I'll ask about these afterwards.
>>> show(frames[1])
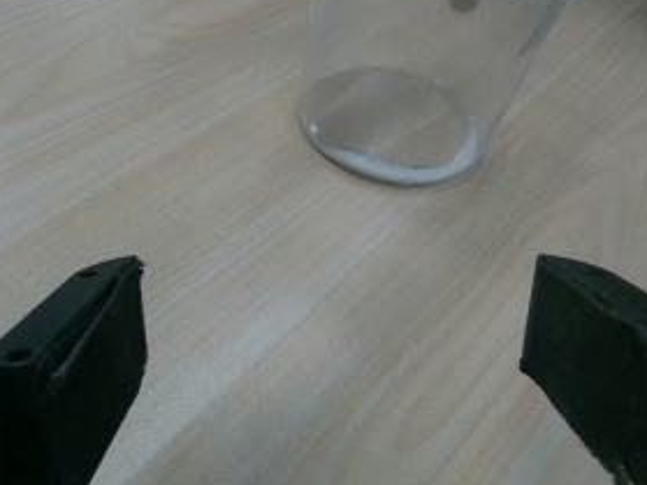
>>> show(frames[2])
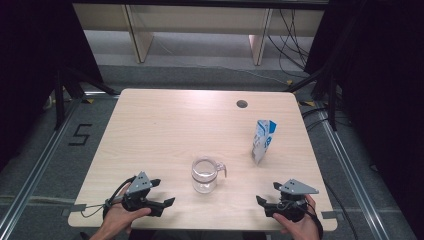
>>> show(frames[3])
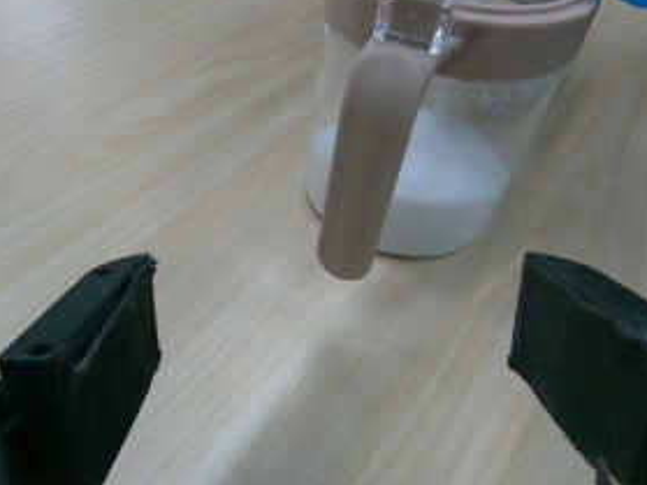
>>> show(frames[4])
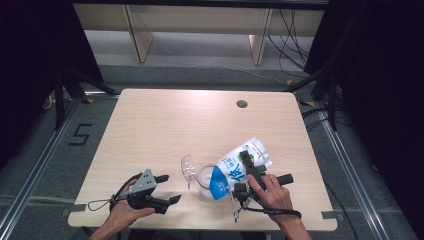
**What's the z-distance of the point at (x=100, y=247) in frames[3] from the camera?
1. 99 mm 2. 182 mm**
2.

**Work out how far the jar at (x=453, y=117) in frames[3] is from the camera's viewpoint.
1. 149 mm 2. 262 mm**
1.

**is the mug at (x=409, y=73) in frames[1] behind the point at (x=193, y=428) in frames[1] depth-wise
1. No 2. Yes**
2.

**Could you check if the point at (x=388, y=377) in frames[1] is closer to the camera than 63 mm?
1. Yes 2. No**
2.

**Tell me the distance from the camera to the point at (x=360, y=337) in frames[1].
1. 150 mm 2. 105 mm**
1.

